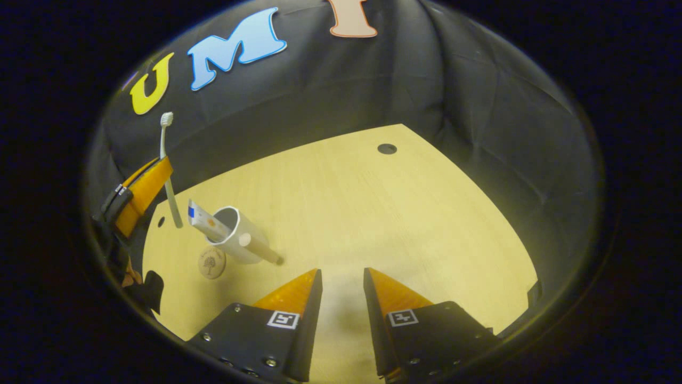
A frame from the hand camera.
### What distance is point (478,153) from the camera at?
370 millimetres from the camera.

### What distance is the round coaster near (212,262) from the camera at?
249 millimetres from the camera.

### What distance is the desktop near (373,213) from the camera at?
298 millimetres from the camera.

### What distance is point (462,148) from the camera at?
426 millimetres from the camera.

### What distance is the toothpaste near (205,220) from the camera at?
154 millimetres from the camera.

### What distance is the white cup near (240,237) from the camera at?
186 millimetres from the camera.

